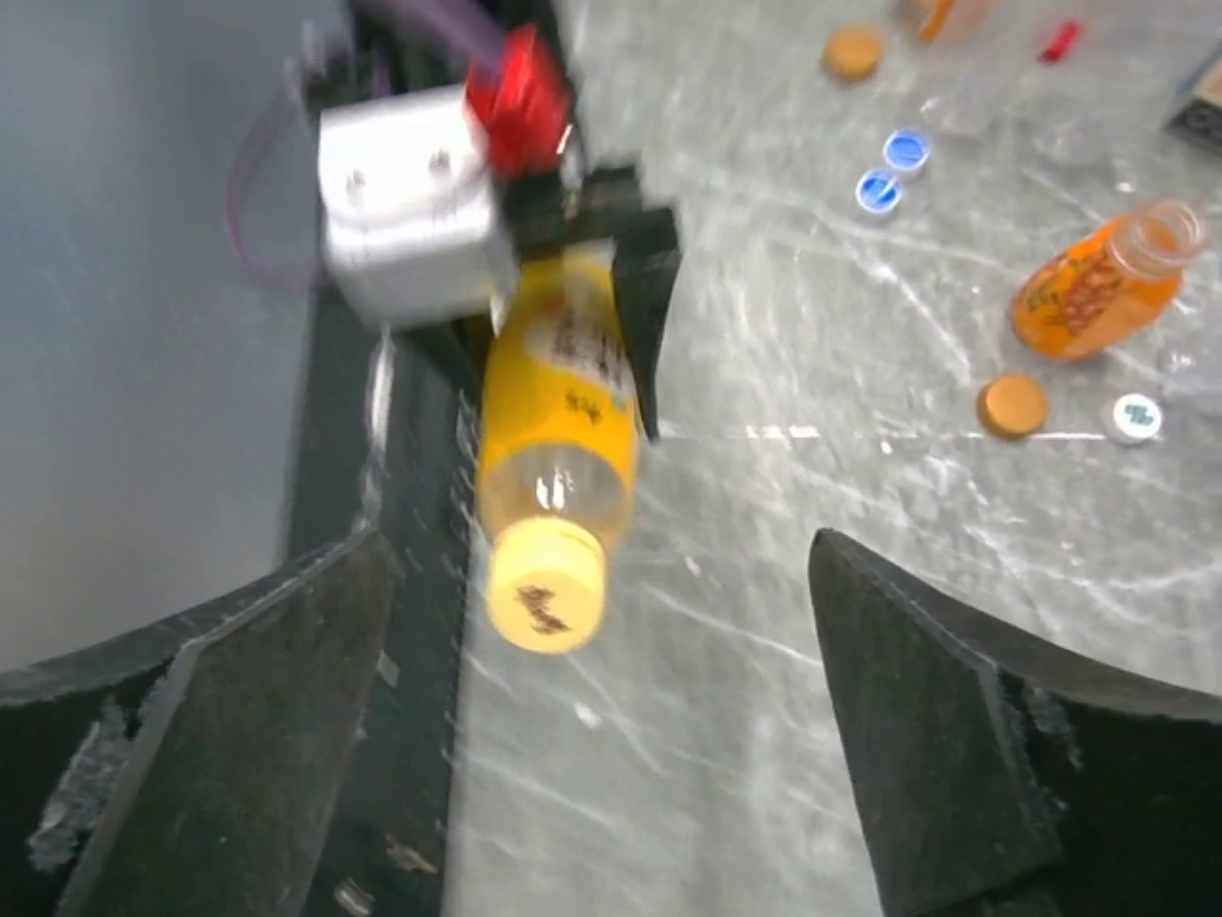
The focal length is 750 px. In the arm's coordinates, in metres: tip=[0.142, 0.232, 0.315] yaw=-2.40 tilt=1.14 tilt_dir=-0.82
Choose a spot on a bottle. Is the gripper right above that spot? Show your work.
Bottle: at (558, 453)
Where the gripper would land: (610, 572)
Error right in the picture: about -0.016 m
Error up in the picture: about 0.036 m
Picture right, in the arm's axes = (cos(yaw), sin(yaw)) = (cos(-2.40), sin(-2.40)) = (-0.737, -0.675)
Picture up, in the arm's axes = (-sin(yaw), cos(yaw)) = (0.675, -0.737)
Move = error right * picture right + error up * picture up = -0.016 * (-0.737, -0.675) + 0.036 * (0.675, -0.737) = (0.036, -0.016) m
New position = tip + move = (0.142, 0.232) + (0.036, -0.016) = (0.178, 0.216) m
Length of the move = sqrt(0.036^2 + (-0.016)^2) = 0.039 m
Lined up (within 0.02 m)? 0.039 >= 0.02, so no
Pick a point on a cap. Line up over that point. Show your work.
Cap: at (548, 564)
Where the gripper would land: (610, 572)
Error right in the picture: about -0.014 m
Error up in the picture: about 0.001 m
Picture right, in the arm's axes = (cos(yaw), sin(yaw)) = (cos(-2.40), sin(-2.40)) = (-0.737, -0.675)
Picture up, in the arm's axes = (-sin(yaw), cos(yaw)) = (0.675, -0.737)
Move = error right * picture right + error up * picture up = -0.014 * (-0.737, -0.675) + 0.001 * (0.675, -0.737) = (0.011, 0.009) m
New position = tip + move = (0.142, 0.232) + (0.011, 0.009) = (0.153, 0.241) m
Length of the move = sqrt(0.011^2 + 0.009^2) = 0.014 m
Already lined up (within 0.02 m)? 0.014 < 0.02, so yes
